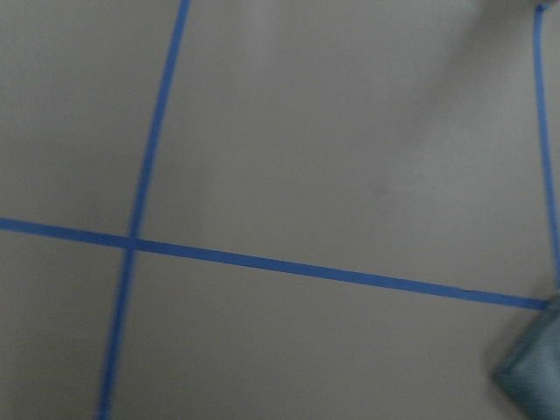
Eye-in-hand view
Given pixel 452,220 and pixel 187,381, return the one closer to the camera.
Pixel 187,381
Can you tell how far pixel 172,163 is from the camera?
Approximately 0.374 metres
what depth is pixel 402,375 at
Approximately 0.356 metres
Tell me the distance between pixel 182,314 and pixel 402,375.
Approximately 0.198 metres
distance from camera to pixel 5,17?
Approximately 0.384 metres
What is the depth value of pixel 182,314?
Approximately 0.343 metres
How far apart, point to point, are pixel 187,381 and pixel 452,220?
Approximately 0.287 metres
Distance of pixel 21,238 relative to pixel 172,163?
Approximately 0.140 metres
